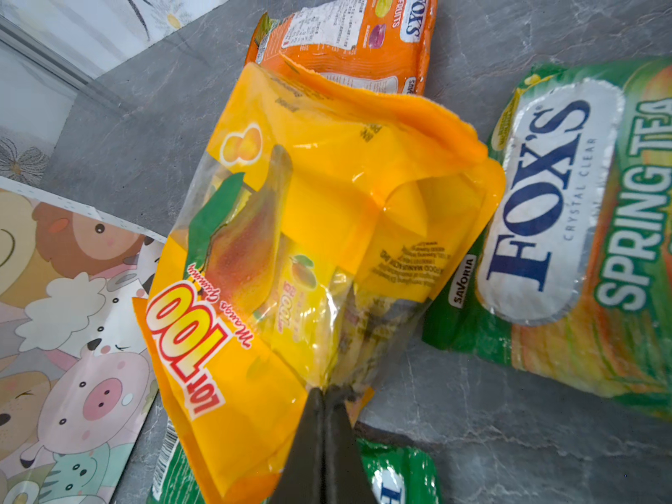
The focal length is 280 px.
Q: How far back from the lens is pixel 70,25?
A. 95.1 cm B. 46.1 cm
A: B. 46.1 cm
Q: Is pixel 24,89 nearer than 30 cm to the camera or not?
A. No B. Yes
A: A. No
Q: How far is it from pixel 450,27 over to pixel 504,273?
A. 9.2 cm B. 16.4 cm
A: B. 16.4 cm
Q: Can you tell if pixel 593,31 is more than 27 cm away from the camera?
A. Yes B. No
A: B. No
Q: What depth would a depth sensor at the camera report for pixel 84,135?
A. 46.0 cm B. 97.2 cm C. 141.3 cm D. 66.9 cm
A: A. 46.0 cm
